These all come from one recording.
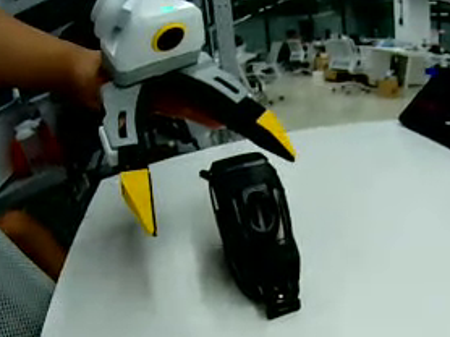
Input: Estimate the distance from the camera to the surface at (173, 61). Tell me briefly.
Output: 0.277 m, roughly.
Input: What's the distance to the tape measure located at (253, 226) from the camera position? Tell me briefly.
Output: Its depth is about 0.205 m.
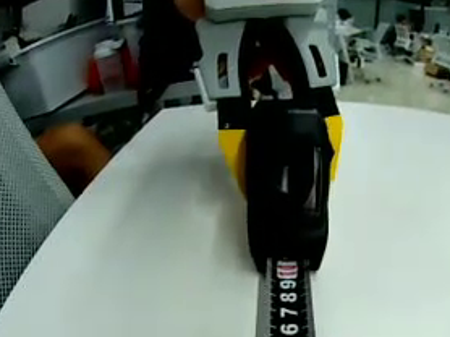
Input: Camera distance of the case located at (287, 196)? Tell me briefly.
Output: It's 0.172 m away.
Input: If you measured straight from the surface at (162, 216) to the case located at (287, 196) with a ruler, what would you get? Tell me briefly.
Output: About 0.122 m apart.
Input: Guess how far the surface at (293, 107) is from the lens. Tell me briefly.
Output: About 0.184 m from the camera.
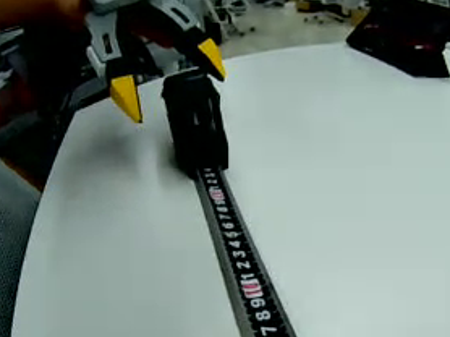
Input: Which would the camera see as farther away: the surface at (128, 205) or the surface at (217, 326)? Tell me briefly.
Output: Looks like the surface at (128, 205).
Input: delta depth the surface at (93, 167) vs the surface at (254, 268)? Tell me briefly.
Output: 0.186 m, approximately.
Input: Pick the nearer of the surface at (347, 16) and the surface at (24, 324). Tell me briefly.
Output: Should be the surface at (24, 324).
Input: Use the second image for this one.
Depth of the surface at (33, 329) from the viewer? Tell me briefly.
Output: That's 0.171 m.
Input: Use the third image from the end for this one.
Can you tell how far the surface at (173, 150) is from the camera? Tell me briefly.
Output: Roughly 1.037 m.
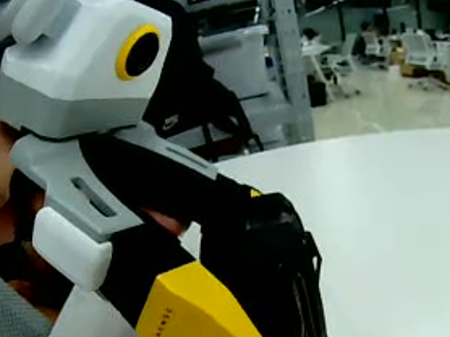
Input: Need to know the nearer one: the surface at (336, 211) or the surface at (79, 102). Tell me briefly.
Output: Looks like the surface at (79, 102).
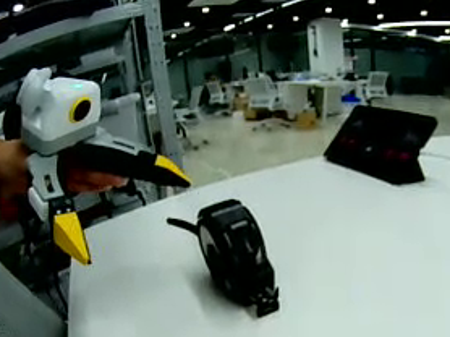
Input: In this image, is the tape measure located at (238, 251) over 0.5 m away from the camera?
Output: no
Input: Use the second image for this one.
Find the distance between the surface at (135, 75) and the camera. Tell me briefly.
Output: Around 1.145 m.
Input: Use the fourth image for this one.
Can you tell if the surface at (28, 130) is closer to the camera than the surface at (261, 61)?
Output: yes
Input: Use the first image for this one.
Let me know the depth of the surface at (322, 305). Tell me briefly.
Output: 0.204 m, roughly.
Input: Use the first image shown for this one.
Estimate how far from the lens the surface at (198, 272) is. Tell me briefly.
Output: 0.265 m.
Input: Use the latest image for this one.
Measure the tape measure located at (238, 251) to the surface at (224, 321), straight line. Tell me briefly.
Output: 0.065 m or so.
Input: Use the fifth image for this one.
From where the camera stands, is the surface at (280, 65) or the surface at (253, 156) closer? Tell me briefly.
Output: It looks like the surface at (253, 156) is nearer.
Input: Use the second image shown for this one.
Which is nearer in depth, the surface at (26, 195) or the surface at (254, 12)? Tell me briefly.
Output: The surface at (254, 12) is closer.
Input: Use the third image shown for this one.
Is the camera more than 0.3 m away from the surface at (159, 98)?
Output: yes
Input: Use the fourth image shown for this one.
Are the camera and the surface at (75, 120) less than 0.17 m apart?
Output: yes
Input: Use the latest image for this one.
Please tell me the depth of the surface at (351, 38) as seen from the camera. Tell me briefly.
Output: I'd estimate 5.396 m.
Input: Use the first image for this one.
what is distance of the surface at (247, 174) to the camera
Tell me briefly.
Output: Close to 0.222 m.
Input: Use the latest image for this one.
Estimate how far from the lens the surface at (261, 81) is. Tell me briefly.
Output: The surface at (261, 81) sits about 4.879 m away.
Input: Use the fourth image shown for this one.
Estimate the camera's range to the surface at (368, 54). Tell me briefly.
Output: It's 4.810 m away.
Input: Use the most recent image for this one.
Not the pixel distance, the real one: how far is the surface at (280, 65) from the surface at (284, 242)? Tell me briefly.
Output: That's roughly 5.899 m.
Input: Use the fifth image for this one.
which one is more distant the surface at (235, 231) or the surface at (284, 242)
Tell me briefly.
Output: The surface at (284, 242) sits farther back.
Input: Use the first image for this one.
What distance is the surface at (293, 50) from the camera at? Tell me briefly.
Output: The surface at (293, 50) sits about 5.233 m away.
